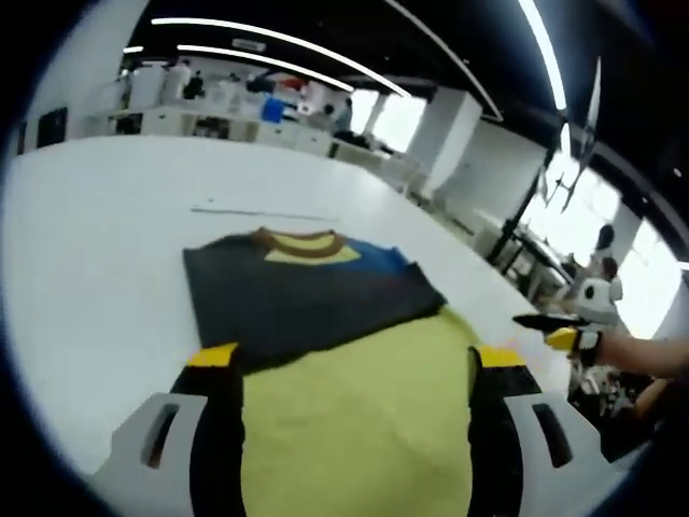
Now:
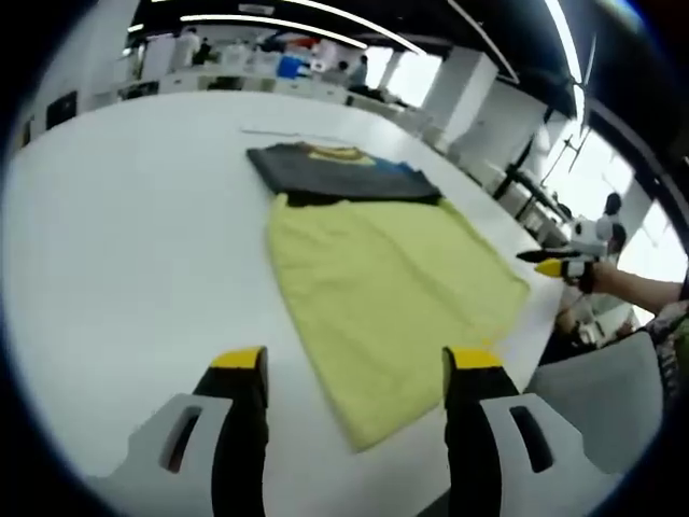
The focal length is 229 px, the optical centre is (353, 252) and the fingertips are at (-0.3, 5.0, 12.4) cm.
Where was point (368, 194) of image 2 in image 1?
[347, 330]
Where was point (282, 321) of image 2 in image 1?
out of view
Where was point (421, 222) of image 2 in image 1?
[417, 349]
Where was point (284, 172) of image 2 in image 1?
[224, 303]
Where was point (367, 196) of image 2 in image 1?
[345, 335]
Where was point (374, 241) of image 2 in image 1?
[351, 416]
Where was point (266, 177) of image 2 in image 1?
[197, 314]
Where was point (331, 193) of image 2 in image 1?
[291, 346]
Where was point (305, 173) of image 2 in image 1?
[256, 302]
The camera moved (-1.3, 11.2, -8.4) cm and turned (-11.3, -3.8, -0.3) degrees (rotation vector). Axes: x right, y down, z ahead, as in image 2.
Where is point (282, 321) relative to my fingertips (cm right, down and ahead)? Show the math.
Same point in image 1: out of view, so can't triangulate
Depth by eye ~ 15.1 cm
Right of the camera ~ -5.0 cm
Down from the camera ~ 4.9 cm
From the fingertips = (right, down, depth) - fingertips = (-5.0, 4.9, 15.1) - (-0.3, 5.0, 12.4) = (-4.7, -0.1, 2.7) cm
If I closed now, would that point be between the fingertips? no
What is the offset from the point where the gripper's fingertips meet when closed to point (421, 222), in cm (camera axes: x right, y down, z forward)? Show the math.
Same point in image 1: (417, 349)
Lens distortion: too large to triangulate
Depth by eye ~ 32.0 cm
Right of the camera ~ 9.8 cm
Down from the camera ~ -4.4 cm
From the fingertips = (right, down, depth) - fingertips = (9.8, -4.4, 32.0) - (-0.3, 5.0, 12.4) = (10.1, -9.4, 19.6) cm
If I closed now, would that point be between the fingertips? no
